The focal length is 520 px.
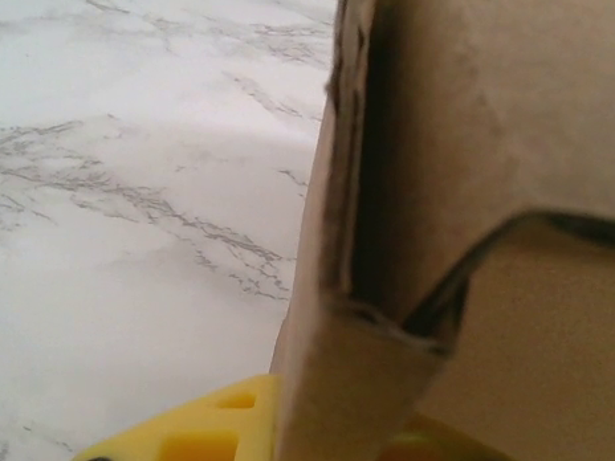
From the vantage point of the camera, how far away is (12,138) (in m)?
0.247

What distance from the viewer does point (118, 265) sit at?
0.210 meters

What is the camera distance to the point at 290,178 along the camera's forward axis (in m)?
0.257

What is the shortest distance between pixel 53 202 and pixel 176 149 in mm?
64

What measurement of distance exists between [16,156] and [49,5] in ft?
0.452

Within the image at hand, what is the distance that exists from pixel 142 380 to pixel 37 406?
35 mm

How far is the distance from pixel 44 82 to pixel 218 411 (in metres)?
0.260

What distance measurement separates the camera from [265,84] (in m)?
0.303

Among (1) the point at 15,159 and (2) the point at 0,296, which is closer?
(2) the point at 0,296

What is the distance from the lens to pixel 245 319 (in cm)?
20.4

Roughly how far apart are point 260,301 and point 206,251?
0.111 ft

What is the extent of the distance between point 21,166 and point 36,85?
6.2 cm

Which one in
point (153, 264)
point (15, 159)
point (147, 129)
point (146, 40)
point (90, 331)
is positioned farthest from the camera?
point (146, 40)

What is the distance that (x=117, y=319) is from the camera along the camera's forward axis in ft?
0.641

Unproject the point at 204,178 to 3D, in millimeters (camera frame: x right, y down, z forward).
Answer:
(-49, -25, 249)

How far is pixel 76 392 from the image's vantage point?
175mm

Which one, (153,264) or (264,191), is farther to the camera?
(264,191)

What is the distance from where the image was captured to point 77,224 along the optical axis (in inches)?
8.68

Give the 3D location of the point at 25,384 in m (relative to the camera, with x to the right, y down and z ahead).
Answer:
(-0.097, 0.053, 0.174)

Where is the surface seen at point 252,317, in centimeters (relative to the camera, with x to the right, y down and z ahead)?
(-2.2, 3.5, 20.5)

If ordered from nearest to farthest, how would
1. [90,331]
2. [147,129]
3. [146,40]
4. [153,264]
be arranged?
[90,331]
[153,264]
[147,129]
[146,40]

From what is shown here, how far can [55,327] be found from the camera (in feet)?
0.620

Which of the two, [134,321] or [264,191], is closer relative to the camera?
[134,321]
